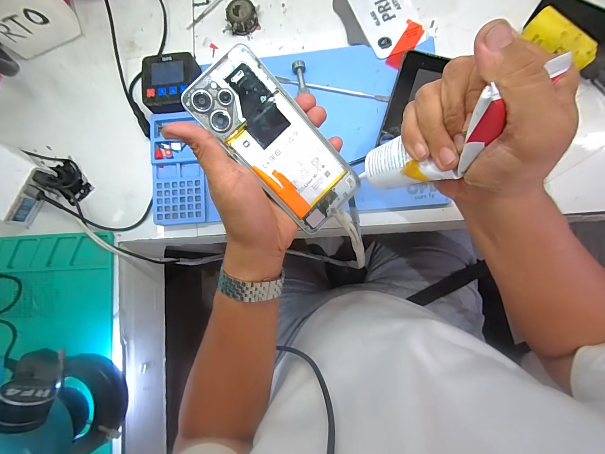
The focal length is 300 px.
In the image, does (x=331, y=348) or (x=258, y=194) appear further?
(x=331, y=348)

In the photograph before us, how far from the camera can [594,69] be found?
0.36m

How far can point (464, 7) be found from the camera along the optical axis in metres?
0.41

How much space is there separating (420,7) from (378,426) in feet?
1.60

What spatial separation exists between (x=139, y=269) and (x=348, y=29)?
0.45 meters

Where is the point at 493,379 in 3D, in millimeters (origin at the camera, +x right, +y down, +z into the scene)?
(165, 132, 263)

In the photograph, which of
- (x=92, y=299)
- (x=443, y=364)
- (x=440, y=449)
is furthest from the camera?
(x=92, y=299)

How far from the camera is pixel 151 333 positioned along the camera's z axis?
18.49 inches

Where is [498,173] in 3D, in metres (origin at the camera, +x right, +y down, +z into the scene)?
(0.116, -0.032, 0.183)

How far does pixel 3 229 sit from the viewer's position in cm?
41.1

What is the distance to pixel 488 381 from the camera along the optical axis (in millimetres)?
258

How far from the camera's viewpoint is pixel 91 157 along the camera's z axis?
0.43 meters

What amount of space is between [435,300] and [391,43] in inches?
15.16

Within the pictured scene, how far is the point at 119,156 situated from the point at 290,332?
37.9 cm

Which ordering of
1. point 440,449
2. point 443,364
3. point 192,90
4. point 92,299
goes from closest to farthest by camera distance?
point 440,449 → point 192,90 → point 443,364 → point 92,299

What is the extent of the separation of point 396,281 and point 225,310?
0.35 metres

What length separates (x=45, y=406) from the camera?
0.20 m

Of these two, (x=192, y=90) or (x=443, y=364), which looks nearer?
(x=192, y=90)

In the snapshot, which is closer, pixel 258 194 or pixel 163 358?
pixel 258 194

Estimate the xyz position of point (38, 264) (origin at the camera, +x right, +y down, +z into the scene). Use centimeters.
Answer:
(-37.0, 5.3, 41.5)

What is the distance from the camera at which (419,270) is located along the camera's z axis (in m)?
0.54

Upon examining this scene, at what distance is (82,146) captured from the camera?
1.416 feet

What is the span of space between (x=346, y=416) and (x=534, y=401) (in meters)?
0.14
